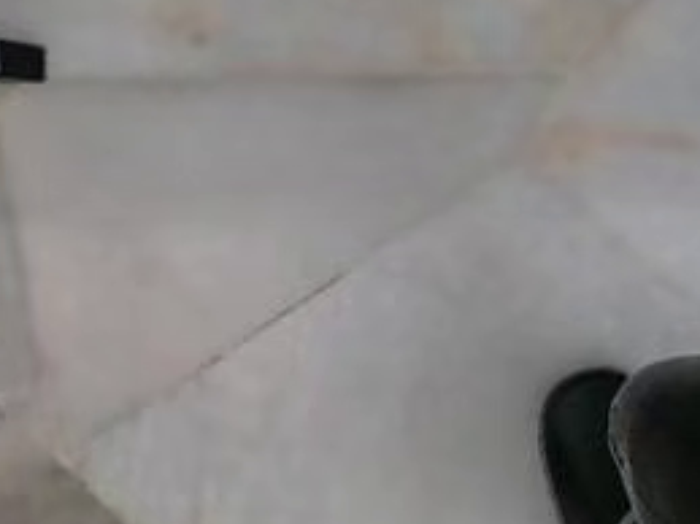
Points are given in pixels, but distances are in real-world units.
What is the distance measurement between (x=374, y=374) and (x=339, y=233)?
0.084 meters

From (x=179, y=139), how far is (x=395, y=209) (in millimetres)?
135

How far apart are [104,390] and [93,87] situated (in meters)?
0.184

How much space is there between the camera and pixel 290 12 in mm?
645

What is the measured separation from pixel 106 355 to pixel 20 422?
2.88 inches

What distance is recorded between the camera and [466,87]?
63.6 centimetres

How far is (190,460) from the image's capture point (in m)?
0.653

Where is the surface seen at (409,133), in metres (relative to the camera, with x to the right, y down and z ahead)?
(0.033, -0.072, 0.639)

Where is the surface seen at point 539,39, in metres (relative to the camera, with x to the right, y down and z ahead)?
(0.103, -0.122, 0.633)

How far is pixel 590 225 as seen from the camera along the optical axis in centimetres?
63.1

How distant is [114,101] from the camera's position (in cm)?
65.7

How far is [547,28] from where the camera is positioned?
63.2 cm

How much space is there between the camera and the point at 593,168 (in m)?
0.631

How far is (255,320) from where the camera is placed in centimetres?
64.8
